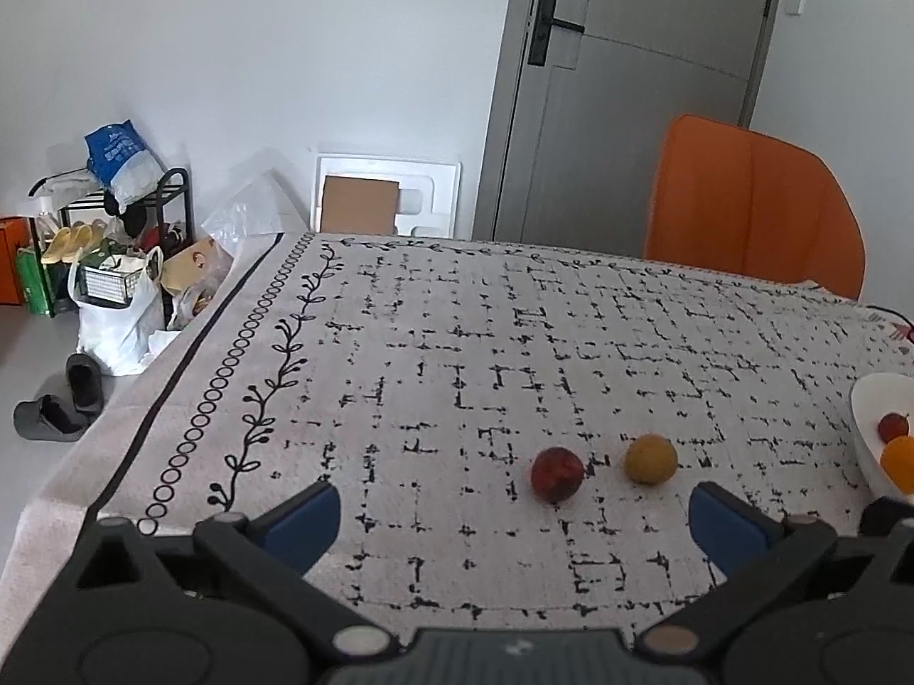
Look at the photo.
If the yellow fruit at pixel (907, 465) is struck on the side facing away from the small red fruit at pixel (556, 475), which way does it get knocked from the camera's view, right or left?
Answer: left
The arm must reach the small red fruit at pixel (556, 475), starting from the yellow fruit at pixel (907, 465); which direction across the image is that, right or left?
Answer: left
